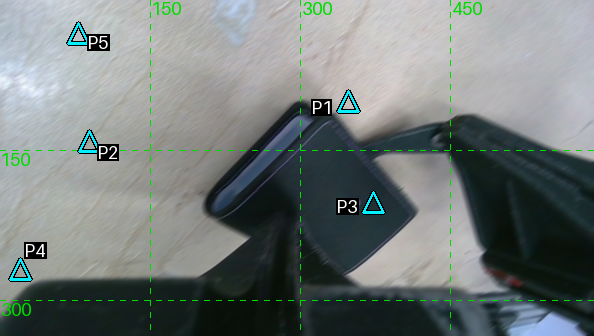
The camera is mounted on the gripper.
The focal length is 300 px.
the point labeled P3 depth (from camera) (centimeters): 16.4
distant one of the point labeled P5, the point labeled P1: point labeled P1
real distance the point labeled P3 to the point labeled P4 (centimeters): 17.2
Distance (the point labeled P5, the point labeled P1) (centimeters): 11.6
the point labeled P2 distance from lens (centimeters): 11.9
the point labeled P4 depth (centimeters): 13.6
